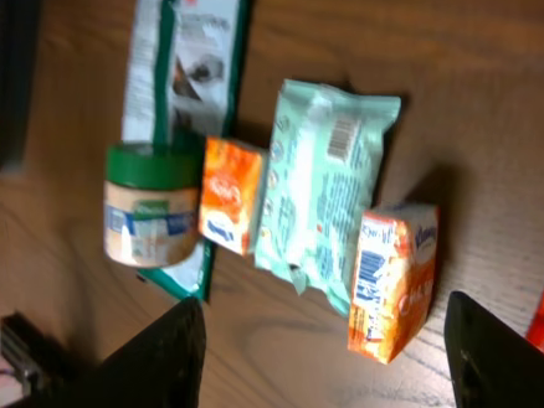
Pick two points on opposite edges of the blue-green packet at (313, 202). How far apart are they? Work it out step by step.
Real span ≈ 12.9 cm
Opposite edges: (293, 284), (342, 91)
Span in pixels = √((342 − 293)² + (284 − 91)²) = 199 px
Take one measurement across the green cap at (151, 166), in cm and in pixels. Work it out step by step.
Real span ≈ 6.2 cm
Opposite edges: (108, 162), (200, 171)
Span in pixels = √((200 − 108)² + (171 − 162)²) = 92 px
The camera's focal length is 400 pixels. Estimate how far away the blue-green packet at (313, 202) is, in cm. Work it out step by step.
Depth = focal length × real span ÷ span in pixels = 400 × 12.9 ÷ 199 = 25.9 cm
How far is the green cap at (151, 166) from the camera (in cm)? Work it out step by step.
Depth = focal length × real span ÷ span in pixels = 400 × 6.2 ÷ 92 = 27.0 cm
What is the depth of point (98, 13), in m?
0.40
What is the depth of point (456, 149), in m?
0.22
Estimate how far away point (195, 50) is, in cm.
30.8
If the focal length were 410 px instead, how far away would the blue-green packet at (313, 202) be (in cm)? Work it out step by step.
Depth = focal length × real span ÷ span in pixels = 410 × 12.9 ÷ 199 = 26.6 cm
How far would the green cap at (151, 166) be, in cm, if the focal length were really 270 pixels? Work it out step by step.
Depth = focal length × real span ÷ span in pixels = 270 × 6.2 ÷ 92 = 18.2 cm
